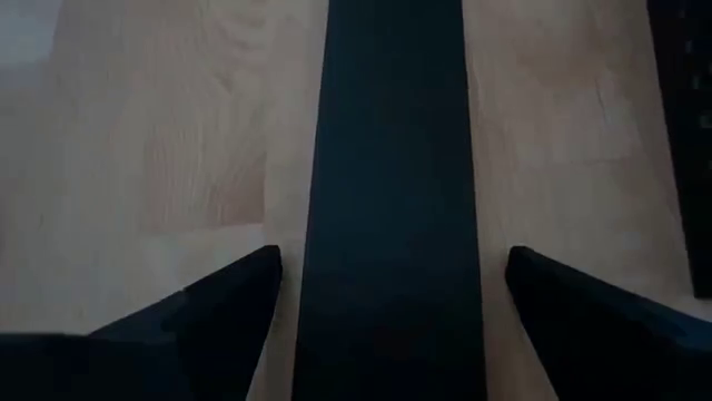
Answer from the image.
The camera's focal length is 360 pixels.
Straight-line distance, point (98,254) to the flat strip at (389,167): 9 centimetres.
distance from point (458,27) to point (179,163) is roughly 10 centimetres
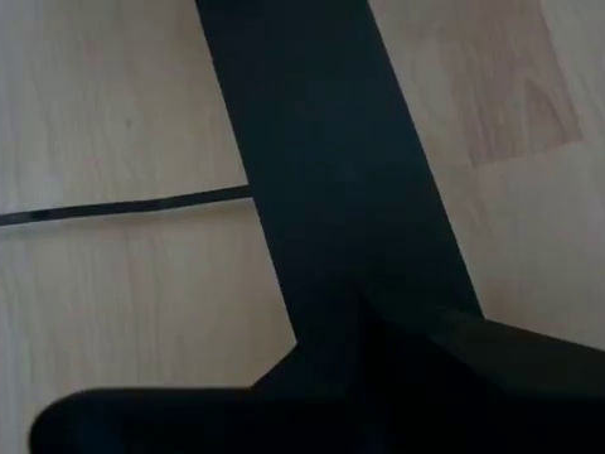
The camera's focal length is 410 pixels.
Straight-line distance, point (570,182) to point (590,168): 1 centimetre.
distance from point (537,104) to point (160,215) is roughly 16 centimetres
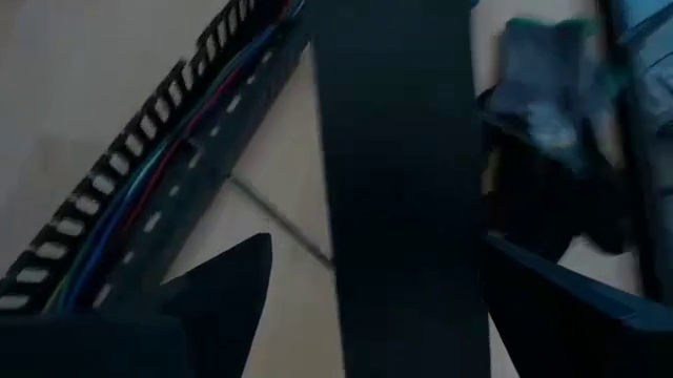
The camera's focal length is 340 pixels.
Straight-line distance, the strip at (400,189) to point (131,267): 18 centimetres.
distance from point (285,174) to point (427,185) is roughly 17 centimetres
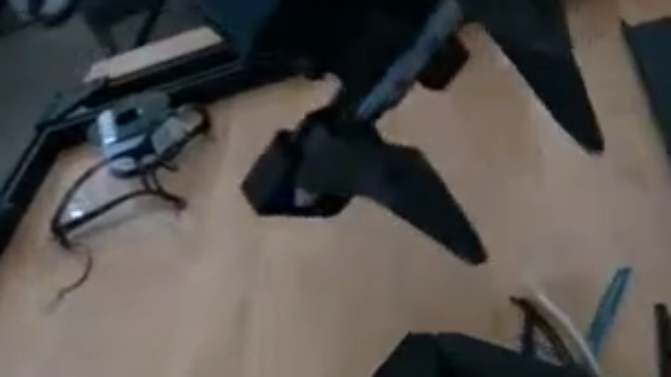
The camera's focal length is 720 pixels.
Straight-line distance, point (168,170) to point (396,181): 30 centimetres.
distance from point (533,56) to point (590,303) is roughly 12 centimetres
